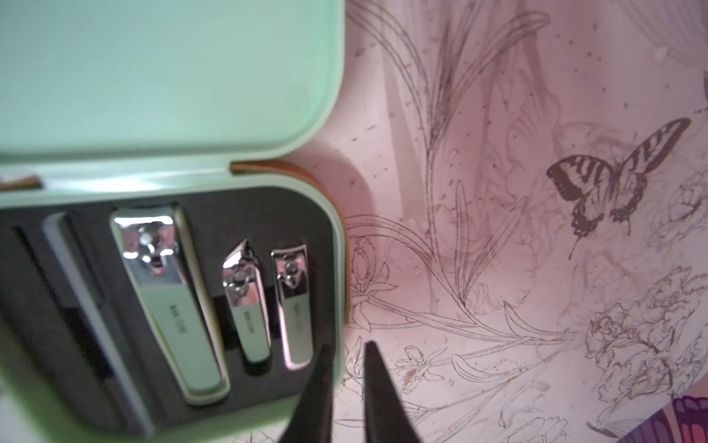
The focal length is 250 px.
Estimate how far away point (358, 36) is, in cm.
8.2
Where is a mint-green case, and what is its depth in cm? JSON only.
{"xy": [146, 93], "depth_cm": 5.8}
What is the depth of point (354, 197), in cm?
10.3
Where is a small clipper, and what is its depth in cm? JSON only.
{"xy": [288, 259], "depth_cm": 8.9}
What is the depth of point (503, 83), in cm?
10.1
